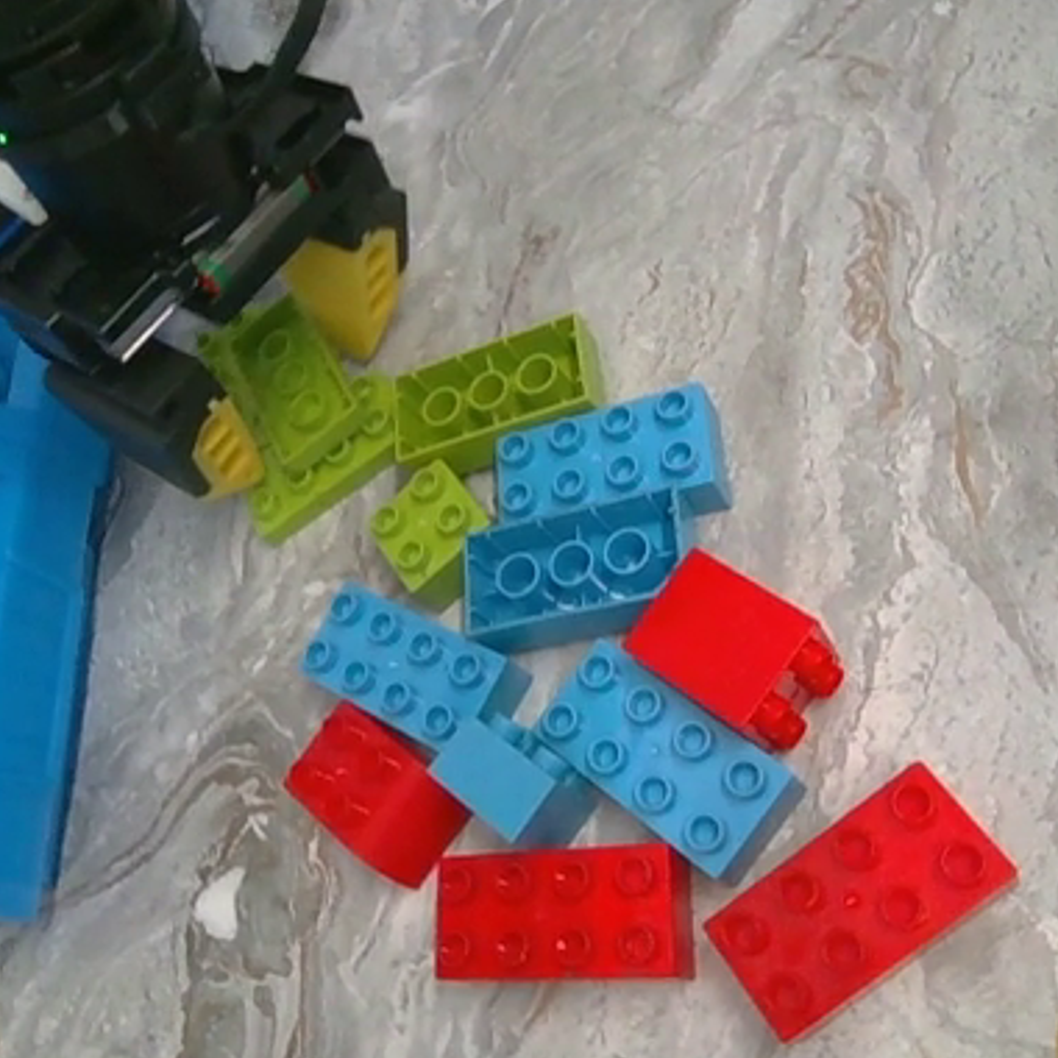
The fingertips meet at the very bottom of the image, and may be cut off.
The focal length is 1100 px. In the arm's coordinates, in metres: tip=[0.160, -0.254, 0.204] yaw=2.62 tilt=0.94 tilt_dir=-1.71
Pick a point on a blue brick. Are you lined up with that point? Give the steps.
Blue brick: at (700, 786)
Spot straight below the gripper: (889, 1040)
Error right in the image ≈ -0.033 m
Error up in the image ≈ 0.058 m
Image right, in the arm's axes = (cos(yaw), sin(yaw)) = (cos(2.62), sin(2.62)) = (-0.867, 0.498)
Image up, in the arm's axes = (-sin(yaw), cos(yaw)) = (-0.498, -0.867)
Move = error right × image right + error up × image up = -0.033 × (-0.867, 0.498) + 0.058 × (-0.498, -0.867) = (0.000, -0.067) m
New position = tip + move = (0.160, -0.254) + (0.000, -0.067) = (0.160, -0.321) m
Distance to move = √(0.000² + (-0.067)²) = 0.067 m
Lined up (within 0.02 m)? 0.067 ≥ 0.02, so no
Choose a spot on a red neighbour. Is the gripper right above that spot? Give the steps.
Red neighbour: at (906, 864)
Spot straight below the gripper: (889, 1040)
Error right in the image ≈ 0.011 m
Error up in the image ≈ 0.036 m
Image right, in the arm's axes = (cos(yaw), sin(yaw)) = (cos(2.62), sin(2.62)) = (-0.867, 0.498)
Image up, in the arm's axes = (-sin(yaw), cos(yaw)) = (-0.498, -0.867)
Move = error right × image right + error up × image up = 0.011 × (-0.867, 0.498) + 0.036 × (-0.498, -0.867) = (-0.027, -0.026) m
New position = tip + move = (0.160, -0.254) + (-0.027, -0.026) = (0.133, -0.280) m
Distance to move = √((-0.027)² + (-0.026)²) = 0.037 m
Lined up (within 0.02 m)? 0.037 ≥ 0.02, so no
